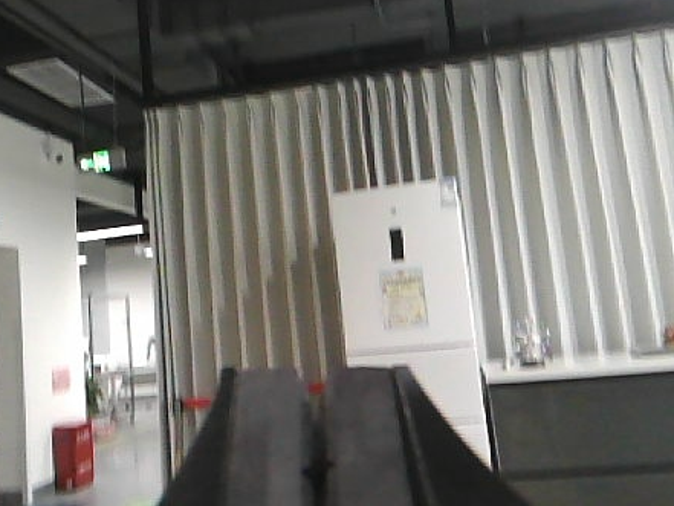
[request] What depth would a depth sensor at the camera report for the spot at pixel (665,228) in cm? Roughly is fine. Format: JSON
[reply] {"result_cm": 382}
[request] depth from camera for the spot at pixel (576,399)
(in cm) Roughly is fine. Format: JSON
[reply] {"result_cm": 340}
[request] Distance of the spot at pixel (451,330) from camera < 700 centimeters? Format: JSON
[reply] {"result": true}
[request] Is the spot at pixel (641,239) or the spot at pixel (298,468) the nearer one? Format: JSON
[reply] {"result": "spot at pixel (298,468)"}
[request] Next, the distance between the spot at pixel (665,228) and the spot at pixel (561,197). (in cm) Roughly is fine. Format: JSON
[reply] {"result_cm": 51}
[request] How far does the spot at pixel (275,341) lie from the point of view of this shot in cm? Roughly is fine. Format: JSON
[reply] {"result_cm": 424}
